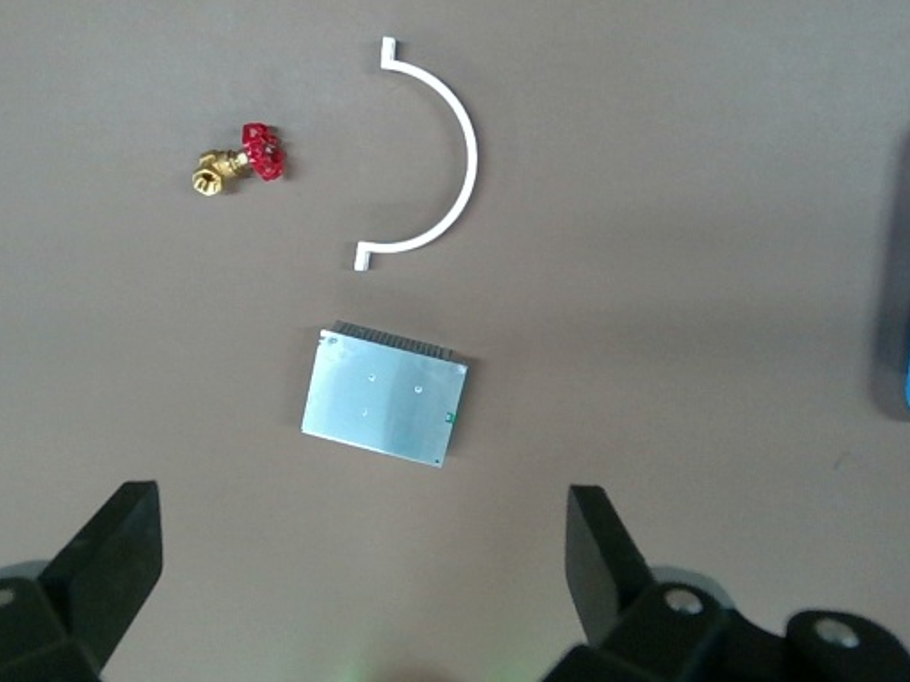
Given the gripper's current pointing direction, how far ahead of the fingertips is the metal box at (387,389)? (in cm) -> approximately 43.3 cm
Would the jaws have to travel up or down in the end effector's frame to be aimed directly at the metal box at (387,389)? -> down
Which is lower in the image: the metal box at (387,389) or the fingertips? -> the fingertips
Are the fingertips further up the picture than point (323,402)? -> no
